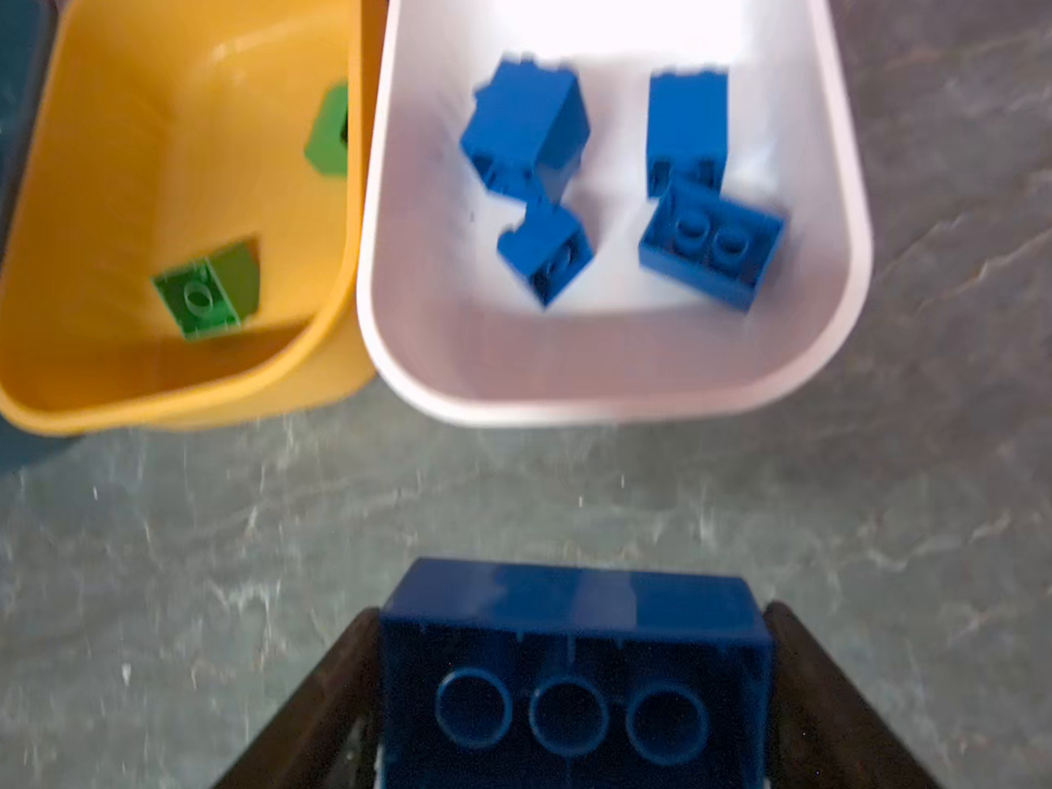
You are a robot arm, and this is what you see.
1. Which way should I push the green block near x=208, y=292 to get it closer to the blue block near x=710, y=241: left or right, from the camera's view?
Right
2. If this image were shown on a transparent display and viewed from its back, is the blue block near x=710, y=241 to the left or right of the green block near x=208, y=292?
Left
